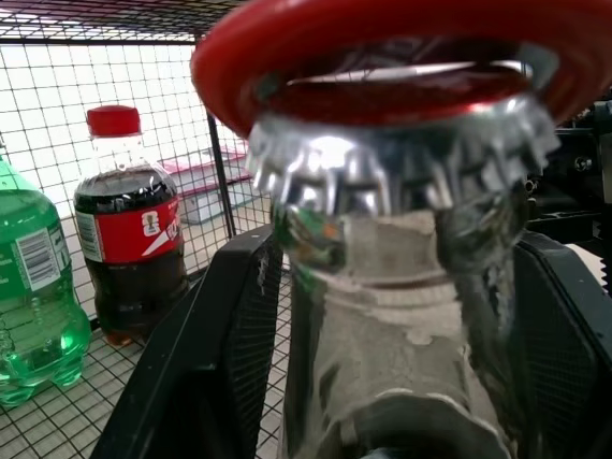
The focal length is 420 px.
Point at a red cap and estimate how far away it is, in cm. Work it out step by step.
Location: (108, 120)
Opposite edges: (113, 105), (113, 137)
Size in the image = 137 - 105 = 32 px
Actual size ≈ 2.0 cm
Distance from the camera = focal length · actual size / size in the image = 420 · 2.0 / 32 = 26.2 cm
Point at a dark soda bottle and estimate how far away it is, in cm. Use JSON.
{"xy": [125, 200], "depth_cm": 26.6}
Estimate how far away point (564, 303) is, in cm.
6.5
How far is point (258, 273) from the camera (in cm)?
7.4
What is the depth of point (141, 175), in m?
0.274
